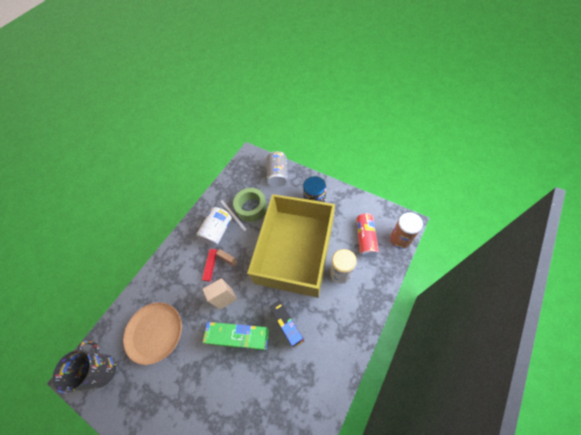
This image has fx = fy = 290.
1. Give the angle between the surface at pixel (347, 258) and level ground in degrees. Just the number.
0
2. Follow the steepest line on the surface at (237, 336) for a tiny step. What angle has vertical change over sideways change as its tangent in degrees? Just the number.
0
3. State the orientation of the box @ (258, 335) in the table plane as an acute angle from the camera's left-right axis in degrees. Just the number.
6
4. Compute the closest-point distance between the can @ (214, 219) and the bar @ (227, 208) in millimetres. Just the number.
14
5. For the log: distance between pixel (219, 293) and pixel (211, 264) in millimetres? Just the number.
170
